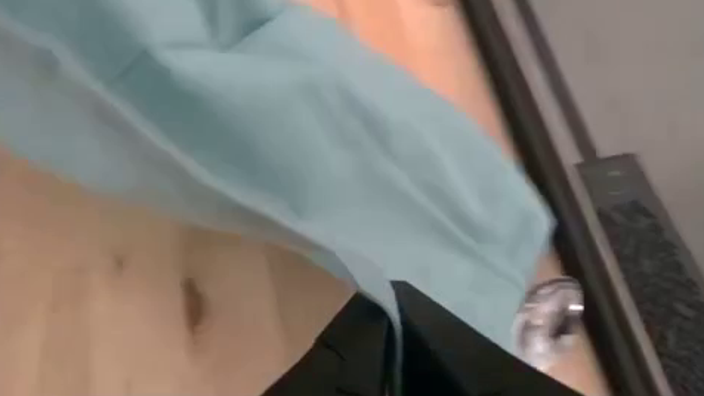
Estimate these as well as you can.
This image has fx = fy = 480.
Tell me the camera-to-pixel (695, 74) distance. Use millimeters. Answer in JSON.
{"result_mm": 1835}
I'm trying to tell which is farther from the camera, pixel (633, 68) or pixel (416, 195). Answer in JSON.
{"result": "pixel (633, 68)"}
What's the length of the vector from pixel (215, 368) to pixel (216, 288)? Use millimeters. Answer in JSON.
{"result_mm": 40}
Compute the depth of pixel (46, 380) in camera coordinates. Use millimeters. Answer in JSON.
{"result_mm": 207}
